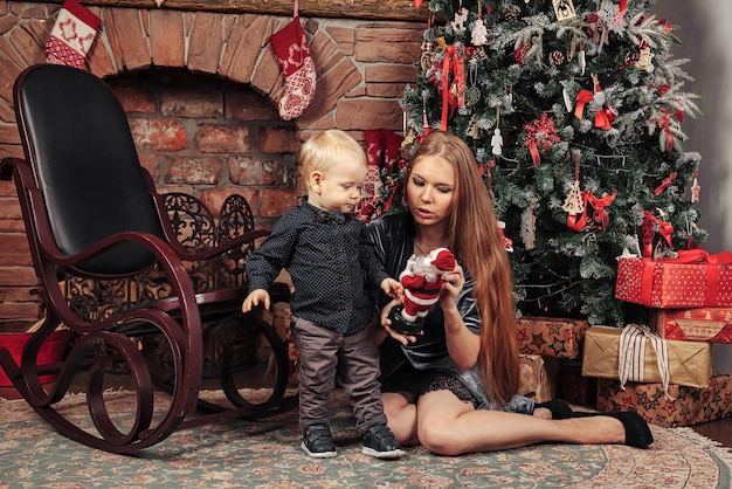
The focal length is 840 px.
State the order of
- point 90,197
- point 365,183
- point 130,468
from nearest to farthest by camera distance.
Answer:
point 130,468, point 90,197, point 365,183

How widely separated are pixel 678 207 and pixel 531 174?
53 cm

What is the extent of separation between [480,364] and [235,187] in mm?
1658

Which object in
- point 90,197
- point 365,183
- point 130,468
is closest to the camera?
point 130,468

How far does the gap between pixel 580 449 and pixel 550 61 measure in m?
1.29

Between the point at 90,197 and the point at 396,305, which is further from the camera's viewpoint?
the point at 90,197

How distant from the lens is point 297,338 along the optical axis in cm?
225

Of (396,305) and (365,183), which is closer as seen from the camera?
(396,305)

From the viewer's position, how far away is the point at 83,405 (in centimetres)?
280

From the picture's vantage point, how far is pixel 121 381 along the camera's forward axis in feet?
10.4

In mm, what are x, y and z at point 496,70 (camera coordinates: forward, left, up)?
(2898, -450, 600)

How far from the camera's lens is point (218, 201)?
3.66 m

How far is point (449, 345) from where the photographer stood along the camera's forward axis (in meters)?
2.28

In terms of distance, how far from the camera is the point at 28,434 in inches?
96.0

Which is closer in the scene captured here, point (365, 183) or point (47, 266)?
point (47, 266)

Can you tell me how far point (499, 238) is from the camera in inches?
96.6

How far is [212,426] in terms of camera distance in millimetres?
2570

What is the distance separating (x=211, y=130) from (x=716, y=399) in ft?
7.43

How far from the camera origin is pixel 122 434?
7.47 ft

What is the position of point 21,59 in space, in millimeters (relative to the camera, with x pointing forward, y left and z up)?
(3258, 1337, 720)

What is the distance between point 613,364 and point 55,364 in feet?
5.88

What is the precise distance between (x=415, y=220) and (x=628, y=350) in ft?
2.72

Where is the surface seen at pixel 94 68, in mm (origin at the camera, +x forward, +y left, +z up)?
(3291, 1066, 690)
